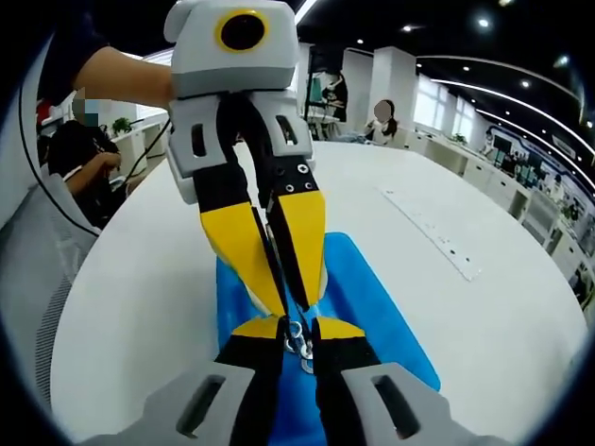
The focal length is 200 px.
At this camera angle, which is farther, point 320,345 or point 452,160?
point 452,160

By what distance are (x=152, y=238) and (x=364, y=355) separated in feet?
0.981

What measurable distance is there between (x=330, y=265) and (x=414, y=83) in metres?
4.763

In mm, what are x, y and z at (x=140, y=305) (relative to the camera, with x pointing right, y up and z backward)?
(-168, -87, -150)

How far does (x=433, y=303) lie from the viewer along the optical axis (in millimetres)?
177

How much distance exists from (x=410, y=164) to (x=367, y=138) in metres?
1.605

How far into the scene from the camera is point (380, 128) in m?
1.835

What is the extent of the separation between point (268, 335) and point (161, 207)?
341mm

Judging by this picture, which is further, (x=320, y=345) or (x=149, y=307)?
(x=149, y=307)

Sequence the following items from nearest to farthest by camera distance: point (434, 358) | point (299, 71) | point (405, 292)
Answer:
point (434, 358) < point (405, 292) < point (299, 71)

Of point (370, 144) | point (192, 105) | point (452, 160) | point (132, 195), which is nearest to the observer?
point (192, 105)

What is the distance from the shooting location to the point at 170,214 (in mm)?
291

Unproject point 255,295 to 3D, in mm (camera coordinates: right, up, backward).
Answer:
(-16, -27, -69)

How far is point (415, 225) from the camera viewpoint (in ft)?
1.016

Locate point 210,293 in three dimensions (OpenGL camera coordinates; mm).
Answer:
(-89, -71, -181)

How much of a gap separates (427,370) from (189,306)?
20.8 cm

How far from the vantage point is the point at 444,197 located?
17.04 inches

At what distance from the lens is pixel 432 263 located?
232mm

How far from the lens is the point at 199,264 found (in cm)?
21.2

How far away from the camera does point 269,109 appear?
0.348 feet

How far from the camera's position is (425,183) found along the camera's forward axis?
50.1cm

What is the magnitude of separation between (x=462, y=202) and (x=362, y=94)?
4531 millimetres
